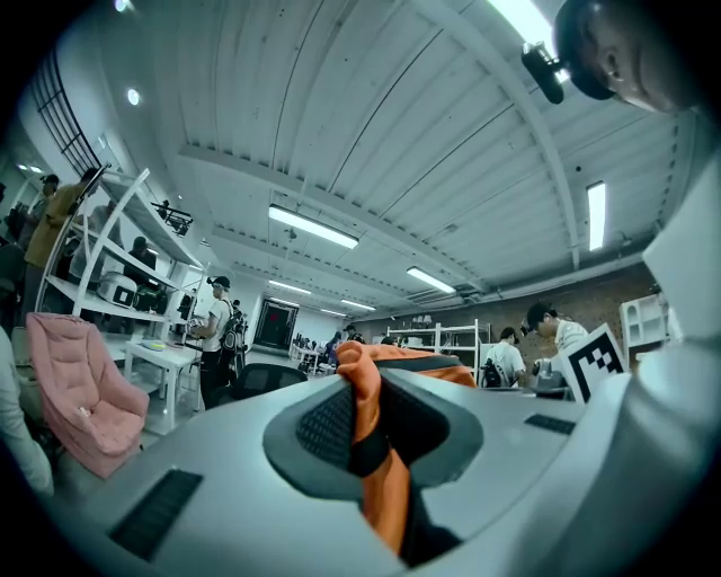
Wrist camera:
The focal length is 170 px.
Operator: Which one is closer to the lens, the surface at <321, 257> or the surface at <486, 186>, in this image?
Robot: surface at <486, 186>
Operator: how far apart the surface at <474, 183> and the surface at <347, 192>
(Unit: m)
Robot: 1.45
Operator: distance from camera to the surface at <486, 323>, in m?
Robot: 3.38
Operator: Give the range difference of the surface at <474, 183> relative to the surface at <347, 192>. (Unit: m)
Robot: -0.46
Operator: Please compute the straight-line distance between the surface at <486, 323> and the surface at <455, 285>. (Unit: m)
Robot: 1.15
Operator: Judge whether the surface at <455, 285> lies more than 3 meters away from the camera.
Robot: yes
